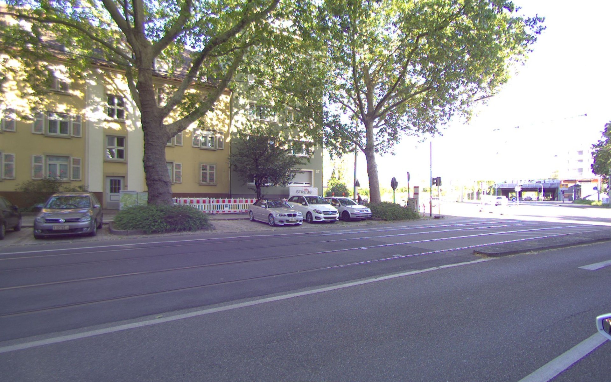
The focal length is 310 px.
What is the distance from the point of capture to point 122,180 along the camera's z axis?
23642mm

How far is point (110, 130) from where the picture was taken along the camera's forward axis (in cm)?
2302

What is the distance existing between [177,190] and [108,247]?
18363 millimetres

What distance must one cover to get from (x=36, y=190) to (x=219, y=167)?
12.4 metres

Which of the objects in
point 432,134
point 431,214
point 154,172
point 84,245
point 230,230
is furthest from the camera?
point 432,134

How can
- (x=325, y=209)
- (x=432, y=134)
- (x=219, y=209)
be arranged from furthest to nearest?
(x=432, y=134) > (x=219, y=209) > (x=325, y=209)

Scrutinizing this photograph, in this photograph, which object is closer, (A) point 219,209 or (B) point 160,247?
(B) point 160,247

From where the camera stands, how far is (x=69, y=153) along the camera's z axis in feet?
71.6

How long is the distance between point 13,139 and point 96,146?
14.6 feet

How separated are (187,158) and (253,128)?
235 inches

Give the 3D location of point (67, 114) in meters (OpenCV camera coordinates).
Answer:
(-16.70, -5.27, 21.80)

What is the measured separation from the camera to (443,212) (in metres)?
26.0

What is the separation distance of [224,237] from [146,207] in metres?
5.32

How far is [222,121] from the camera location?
2775cm

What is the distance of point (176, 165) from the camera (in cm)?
2557

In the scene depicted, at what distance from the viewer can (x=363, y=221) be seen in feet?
59.9

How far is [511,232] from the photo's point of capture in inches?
471

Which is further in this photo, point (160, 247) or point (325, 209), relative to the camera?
point (325, 209)

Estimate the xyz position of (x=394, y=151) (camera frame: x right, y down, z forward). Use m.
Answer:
(7.24, -3.37, 26.31)

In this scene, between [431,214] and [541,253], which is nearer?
[541,253]

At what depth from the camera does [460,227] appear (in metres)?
13.9

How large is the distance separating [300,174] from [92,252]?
25016 millimetres

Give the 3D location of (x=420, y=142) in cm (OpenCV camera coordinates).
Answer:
(1106, -478, 3065)
